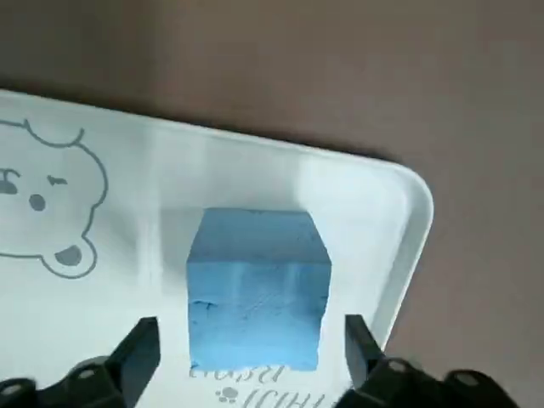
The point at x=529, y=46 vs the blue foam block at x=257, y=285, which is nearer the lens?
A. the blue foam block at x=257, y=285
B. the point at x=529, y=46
A
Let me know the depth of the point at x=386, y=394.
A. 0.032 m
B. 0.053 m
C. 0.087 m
C
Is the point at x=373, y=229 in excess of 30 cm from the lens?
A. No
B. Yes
A
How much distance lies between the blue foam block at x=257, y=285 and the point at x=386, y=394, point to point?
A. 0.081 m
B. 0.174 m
A
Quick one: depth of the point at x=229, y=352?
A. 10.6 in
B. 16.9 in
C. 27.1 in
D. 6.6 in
D
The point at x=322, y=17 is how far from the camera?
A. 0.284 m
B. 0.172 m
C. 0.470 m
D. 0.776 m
B
